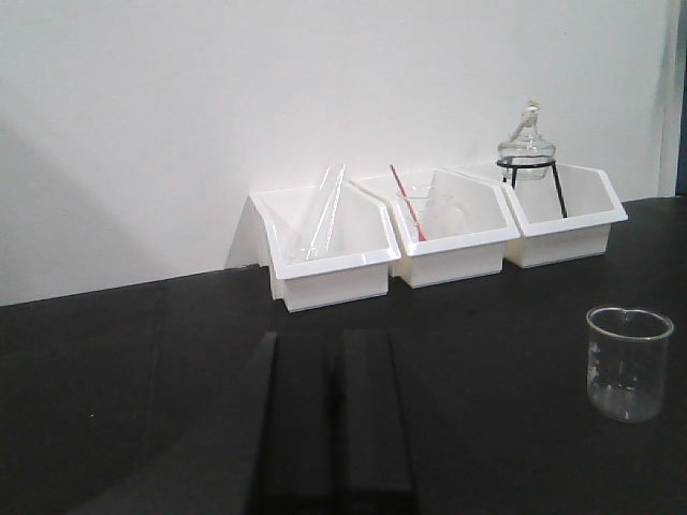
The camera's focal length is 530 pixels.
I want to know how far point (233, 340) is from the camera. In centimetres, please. 57.9
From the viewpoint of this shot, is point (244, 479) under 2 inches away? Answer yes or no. no
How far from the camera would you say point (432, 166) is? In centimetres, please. 86.7
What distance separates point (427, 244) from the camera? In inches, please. 25.4
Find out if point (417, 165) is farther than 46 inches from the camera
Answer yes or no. no
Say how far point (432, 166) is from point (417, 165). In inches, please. 1.1
